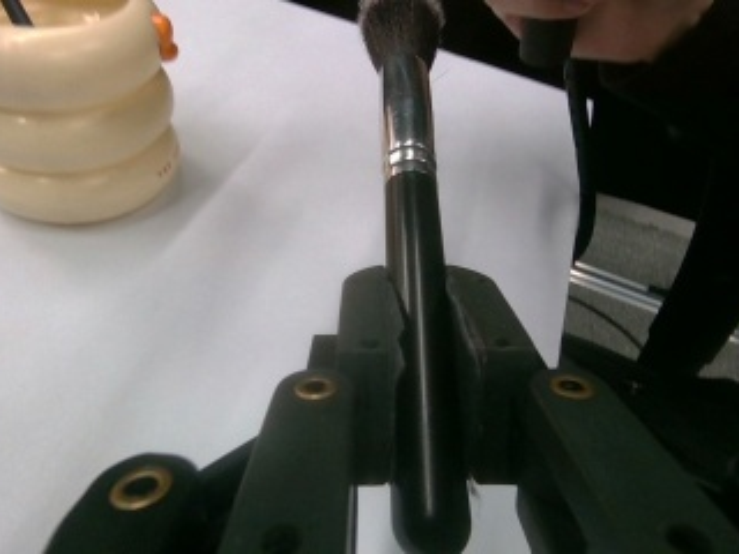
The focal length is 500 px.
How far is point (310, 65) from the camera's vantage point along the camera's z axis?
0.427 metres

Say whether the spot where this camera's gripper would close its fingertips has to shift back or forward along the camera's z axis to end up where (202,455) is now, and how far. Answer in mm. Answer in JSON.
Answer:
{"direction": "forward", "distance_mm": 82}

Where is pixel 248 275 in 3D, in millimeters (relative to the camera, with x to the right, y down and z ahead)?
(-63, -1, 261)

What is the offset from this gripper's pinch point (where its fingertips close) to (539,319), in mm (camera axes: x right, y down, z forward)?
(85, 16, 164)

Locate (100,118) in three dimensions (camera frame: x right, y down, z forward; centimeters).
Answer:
(-12.1, -7.2, 22.5)

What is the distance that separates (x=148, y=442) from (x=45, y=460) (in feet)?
0.117

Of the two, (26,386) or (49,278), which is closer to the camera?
(26,386)

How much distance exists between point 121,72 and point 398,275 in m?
0.190

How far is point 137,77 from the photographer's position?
0.740 feet

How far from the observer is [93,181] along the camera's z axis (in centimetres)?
24.4

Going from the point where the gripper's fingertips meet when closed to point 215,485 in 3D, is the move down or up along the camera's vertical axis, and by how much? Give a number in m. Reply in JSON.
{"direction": "down", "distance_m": 0.018}

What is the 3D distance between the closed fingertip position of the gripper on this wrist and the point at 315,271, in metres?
0.162

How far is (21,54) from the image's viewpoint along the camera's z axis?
0.637 ft

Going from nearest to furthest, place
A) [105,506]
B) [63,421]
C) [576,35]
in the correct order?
[105,506]
[63,421]
[576,35]

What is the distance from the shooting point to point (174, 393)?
21.0cm

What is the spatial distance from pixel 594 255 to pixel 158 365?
57.85 inches

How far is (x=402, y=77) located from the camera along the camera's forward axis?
0.124 metres

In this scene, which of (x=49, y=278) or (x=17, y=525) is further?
(x=49, y=278)

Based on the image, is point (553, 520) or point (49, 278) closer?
point (553, 520)

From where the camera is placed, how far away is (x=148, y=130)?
24.7 centimetres

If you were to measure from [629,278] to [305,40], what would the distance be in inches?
49.99

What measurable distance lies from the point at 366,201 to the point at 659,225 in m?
1.644

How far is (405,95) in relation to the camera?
0.119m

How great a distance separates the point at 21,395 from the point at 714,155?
1.472 ft

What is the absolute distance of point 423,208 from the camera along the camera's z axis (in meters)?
0.097

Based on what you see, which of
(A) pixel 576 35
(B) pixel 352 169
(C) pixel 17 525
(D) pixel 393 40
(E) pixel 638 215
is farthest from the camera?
(E) pixel 638 215

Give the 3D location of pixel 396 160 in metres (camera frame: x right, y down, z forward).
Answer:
(0.006, -0.024, 0.105)
